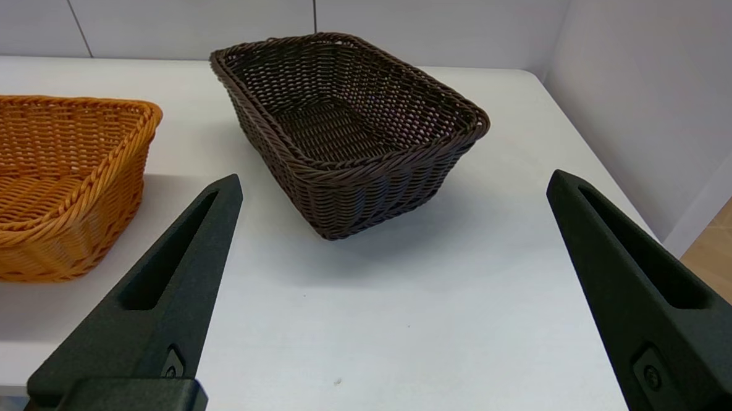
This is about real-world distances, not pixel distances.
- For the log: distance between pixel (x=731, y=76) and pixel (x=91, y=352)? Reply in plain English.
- The estimated distance from pixel (x=91, y=352) to pixel (x=731, y=76) is 48.6 centimetres.
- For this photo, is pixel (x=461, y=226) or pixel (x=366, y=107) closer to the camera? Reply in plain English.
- Between pixel (x=461, y=226) and pixel (x=366, y=107), the one that comes first in depth is pixel (x=461, y=226).
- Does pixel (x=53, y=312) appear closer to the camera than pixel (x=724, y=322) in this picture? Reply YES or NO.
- NO
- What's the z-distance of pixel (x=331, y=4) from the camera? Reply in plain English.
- Pixel (x=331, y=4) has a depth from the camera of 63.8 centimetres.
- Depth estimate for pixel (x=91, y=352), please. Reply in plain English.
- Pixel (x=91, y=352) has a depth from the camera of 6.6 centimetres.
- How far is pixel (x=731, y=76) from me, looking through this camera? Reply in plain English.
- Pixel (x=731, y=76) has a depth from the camera of 35.4 centimetres.
